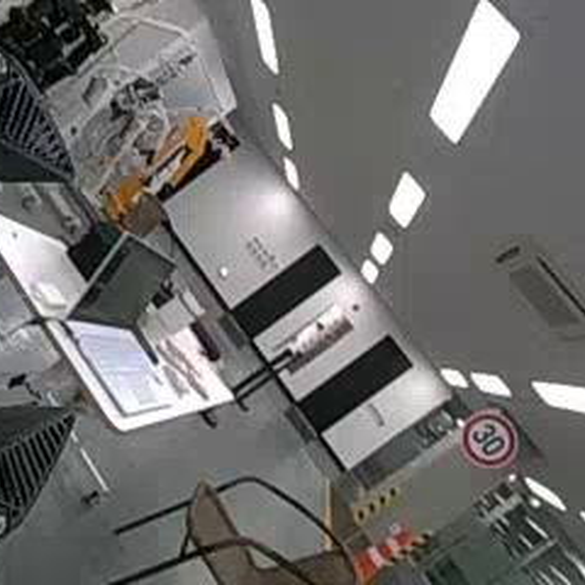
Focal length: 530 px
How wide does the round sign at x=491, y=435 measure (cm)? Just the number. 45.4
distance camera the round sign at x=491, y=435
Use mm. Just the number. 4384
